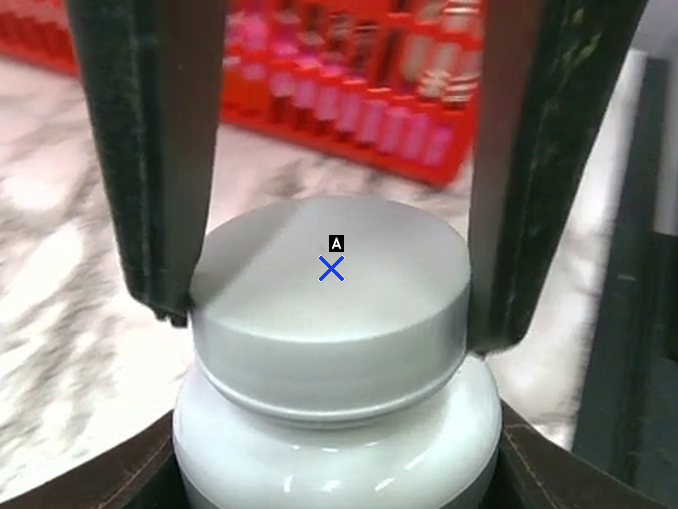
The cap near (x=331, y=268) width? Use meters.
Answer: 0.033
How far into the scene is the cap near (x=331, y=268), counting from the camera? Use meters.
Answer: 0.086
